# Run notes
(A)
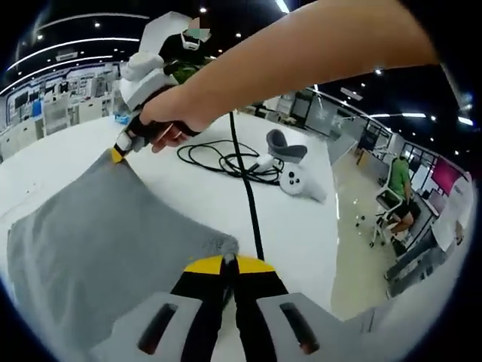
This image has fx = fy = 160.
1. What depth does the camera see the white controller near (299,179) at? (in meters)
0.368
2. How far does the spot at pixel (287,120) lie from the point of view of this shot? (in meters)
5.572
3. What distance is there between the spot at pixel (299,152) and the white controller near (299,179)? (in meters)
0.177
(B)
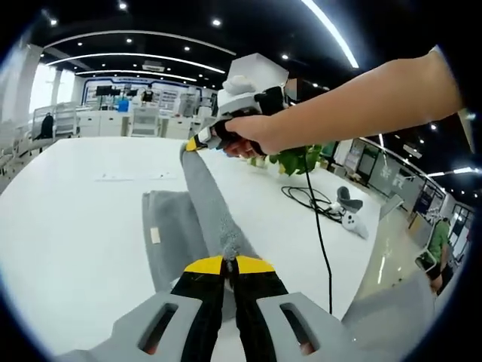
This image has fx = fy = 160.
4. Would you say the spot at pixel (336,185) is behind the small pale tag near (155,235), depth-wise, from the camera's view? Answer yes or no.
yes
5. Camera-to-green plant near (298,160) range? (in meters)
0.633
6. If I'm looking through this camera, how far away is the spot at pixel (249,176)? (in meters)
0.716
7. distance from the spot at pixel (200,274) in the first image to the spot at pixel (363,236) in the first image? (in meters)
2.448
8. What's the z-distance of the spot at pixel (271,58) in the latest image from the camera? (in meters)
2.987
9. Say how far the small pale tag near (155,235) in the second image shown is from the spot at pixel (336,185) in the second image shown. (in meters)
1.260
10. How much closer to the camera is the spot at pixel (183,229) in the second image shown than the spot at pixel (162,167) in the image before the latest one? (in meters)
0.047
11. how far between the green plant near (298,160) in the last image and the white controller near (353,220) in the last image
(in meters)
0.340
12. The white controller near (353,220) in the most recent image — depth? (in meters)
0.470
